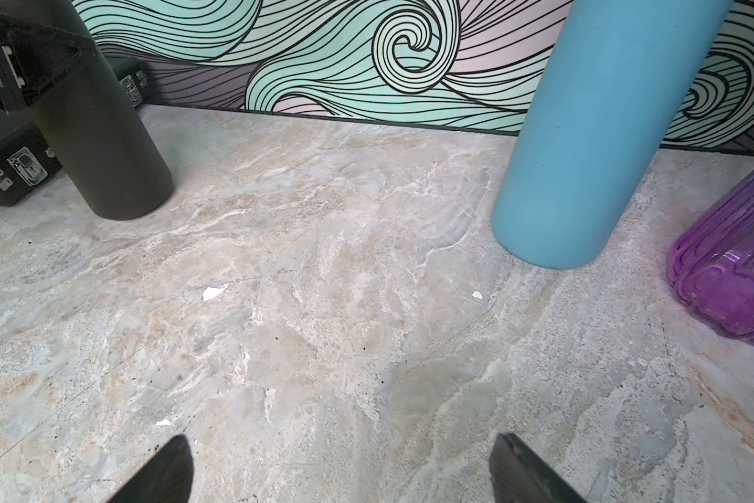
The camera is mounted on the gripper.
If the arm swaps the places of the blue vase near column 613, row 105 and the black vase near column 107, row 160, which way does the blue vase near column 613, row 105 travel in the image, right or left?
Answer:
left
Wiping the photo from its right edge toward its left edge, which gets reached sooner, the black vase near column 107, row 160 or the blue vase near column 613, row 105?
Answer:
the blue vase
